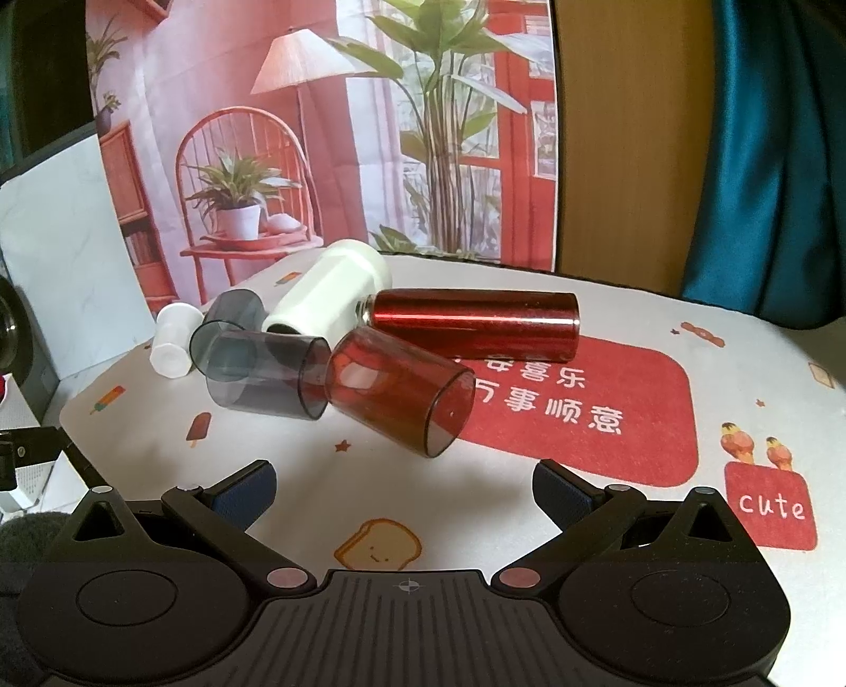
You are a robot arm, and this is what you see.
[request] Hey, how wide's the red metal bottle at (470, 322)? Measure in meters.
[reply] 0.063 meters
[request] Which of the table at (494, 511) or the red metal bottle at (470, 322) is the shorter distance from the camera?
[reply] the table
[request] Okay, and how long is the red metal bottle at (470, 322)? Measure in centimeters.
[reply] 18.0 centimeters
